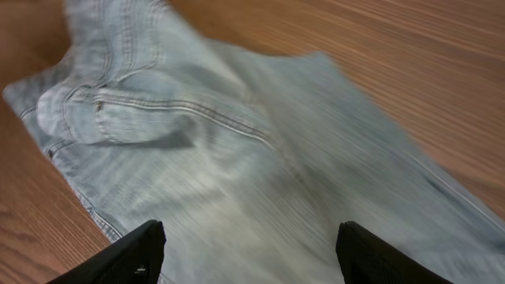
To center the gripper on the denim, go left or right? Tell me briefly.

From what I can see, left.

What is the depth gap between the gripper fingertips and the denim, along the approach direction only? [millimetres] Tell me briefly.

Around 168 millimetres forward.

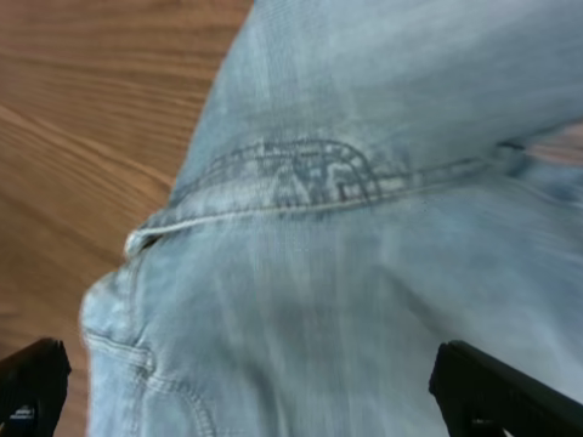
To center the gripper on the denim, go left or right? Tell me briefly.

From what I can see, right.

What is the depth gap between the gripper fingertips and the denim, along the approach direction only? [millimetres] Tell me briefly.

Around 93 millimetres forward.

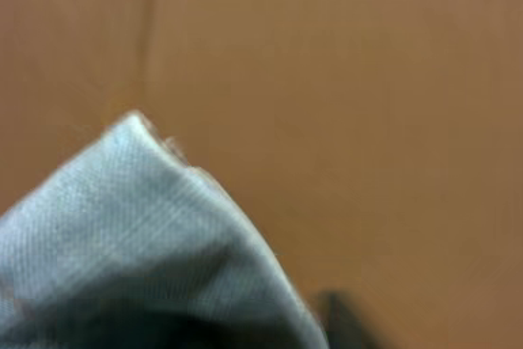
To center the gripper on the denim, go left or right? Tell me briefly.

From what I can see, left.

